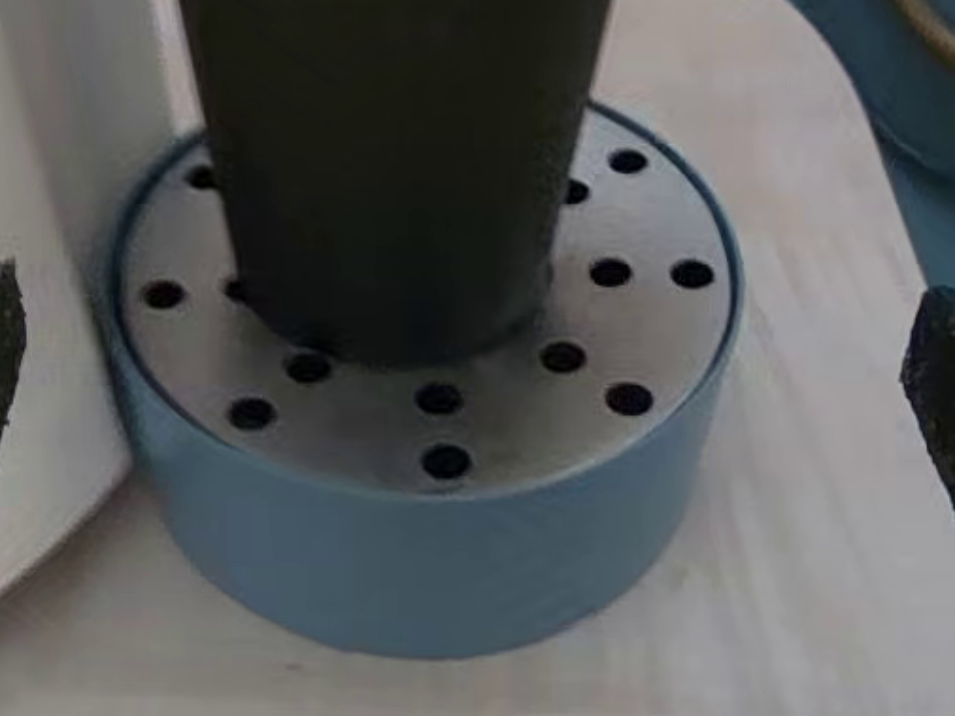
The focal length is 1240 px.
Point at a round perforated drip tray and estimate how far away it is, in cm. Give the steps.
Position in the image: (448, 548)
Edge pixels: (123, 412), (725, 368)
Apparent span = √((725 - 123)² + (412 - 368)²) = 604 px
True span ≈ 10.8 cm
Distance = focal length × true span / apparent span = 1240 × 10.8 / 604 = 22.2 cm
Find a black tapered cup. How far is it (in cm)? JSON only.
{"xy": [380, 0], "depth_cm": 16.9}
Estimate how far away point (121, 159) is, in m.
0.246
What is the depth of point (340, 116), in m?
0.186
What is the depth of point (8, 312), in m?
0.127
